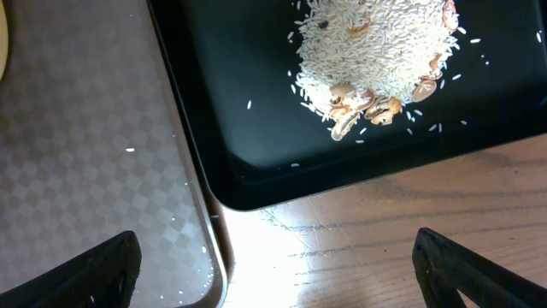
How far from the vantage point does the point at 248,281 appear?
24.7 cm

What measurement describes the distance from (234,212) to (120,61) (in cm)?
15.6

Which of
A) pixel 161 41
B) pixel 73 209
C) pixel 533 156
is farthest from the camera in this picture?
pixel 73 209

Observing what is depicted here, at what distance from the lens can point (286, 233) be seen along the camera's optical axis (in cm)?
23.9

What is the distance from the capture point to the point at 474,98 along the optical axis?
21.1 centimetres

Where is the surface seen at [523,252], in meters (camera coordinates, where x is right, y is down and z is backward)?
(0.210, 0.083, -0.228)

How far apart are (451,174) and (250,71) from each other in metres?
0.182

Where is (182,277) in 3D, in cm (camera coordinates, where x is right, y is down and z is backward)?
(-8.0, 11.2, -24.8)

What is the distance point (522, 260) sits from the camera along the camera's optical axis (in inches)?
9.02

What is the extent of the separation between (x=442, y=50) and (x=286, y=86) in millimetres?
119

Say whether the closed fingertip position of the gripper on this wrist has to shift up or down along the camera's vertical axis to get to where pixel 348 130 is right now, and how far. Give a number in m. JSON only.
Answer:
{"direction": "up", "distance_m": 0.053}

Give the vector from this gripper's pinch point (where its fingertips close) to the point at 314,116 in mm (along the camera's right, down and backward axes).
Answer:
(35, -63, -126)

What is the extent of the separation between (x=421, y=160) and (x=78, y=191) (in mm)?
282

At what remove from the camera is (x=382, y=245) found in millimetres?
235

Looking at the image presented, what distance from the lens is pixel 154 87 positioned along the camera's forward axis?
22.5 centimetres

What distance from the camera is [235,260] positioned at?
24.5cm

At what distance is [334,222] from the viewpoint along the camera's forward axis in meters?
0.235

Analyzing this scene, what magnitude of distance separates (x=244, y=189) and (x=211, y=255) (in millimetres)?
70

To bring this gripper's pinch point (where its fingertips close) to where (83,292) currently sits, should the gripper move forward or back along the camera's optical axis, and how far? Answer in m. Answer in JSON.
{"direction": "back", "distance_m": 0.026}

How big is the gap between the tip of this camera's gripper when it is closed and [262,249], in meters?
0.156

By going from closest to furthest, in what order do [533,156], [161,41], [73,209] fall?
[161,41]
[533,156]
[73,209]

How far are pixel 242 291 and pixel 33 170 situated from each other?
214mm

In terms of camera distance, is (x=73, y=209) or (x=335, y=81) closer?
(x=335, y=81)

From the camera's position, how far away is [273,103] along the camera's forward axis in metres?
0.221

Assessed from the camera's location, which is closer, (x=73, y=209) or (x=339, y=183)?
(x=339, y=183)

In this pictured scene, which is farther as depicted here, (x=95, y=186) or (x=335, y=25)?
(x=95, y=186)

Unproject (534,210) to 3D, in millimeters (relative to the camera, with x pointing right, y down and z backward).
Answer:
(214, 46, -223)
